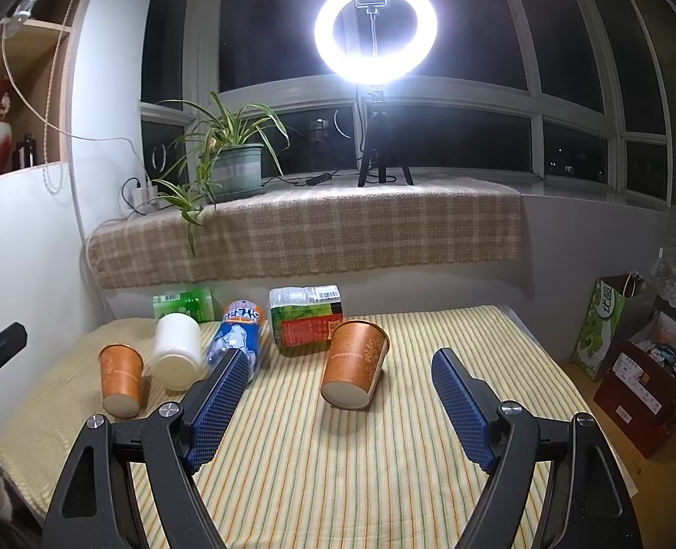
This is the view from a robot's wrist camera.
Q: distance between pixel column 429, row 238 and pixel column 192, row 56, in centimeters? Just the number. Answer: 129.0
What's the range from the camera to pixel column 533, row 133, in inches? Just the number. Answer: 40.4
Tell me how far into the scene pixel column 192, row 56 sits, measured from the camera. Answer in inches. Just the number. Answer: 34.1
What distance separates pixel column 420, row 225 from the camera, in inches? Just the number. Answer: 17.7
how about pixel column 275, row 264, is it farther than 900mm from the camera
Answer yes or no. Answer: No.
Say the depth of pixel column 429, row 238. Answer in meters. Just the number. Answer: 0.458
